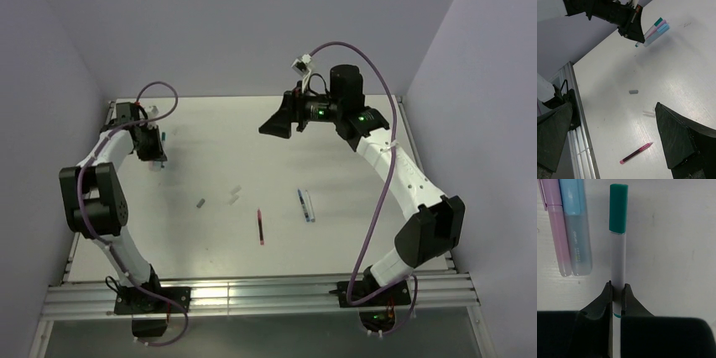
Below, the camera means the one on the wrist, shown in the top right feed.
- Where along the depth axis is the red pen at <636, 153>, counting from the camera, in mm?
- 449 millimetres.
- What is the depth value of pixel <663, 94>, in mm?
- 482 millimetres.
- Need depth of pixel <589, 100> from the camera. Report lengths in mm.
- 630 millimetres.
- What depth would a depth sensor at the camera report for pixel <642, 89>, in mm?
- 527 millimetres.
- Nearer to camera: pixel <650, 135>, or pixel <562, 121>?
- Pixel <562, 121>.
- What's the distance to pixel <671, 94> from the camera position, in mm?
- 470 millimetres.
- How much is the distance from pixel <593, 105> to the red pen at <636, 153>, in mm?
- 266 millimetres.
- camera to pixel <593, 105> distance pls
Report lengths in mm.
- 608 millimetres.
